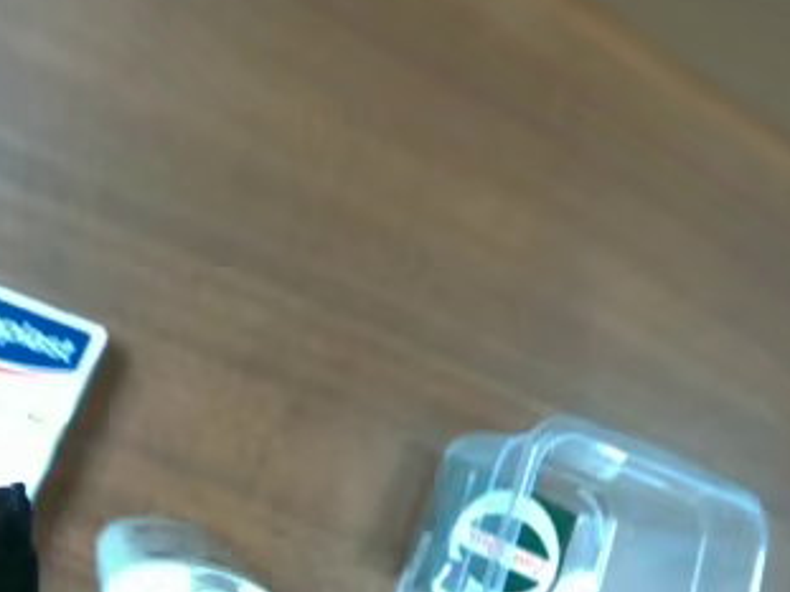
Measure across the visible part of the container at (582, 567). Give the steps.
Real size ~ 16.1 cm
Opposite edges: (412, 555), (763, 555)
Apparent size = 763 - 412 = 351 px
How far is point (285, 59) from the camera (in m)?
0.424
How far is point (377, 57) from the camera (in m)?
0.446
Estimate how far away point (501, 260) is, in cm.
45.6
